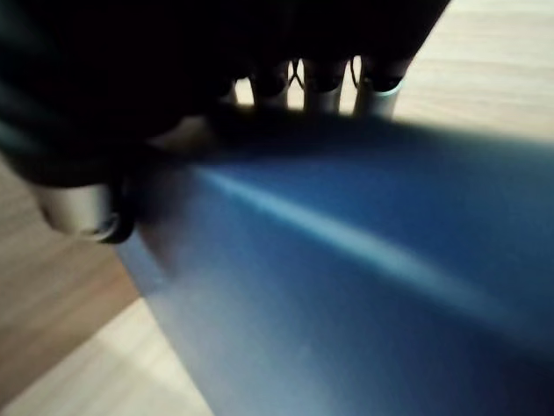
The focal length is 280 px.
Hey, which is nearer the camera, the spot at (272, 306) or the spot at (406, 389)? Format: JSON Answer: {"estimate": "spot at (406, 389)"}
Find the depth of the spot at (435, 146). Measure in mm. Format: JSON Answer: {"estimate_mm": 64}
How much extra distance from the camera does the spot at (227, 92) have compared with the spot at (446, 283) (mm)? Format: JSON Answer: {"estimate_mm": 49}
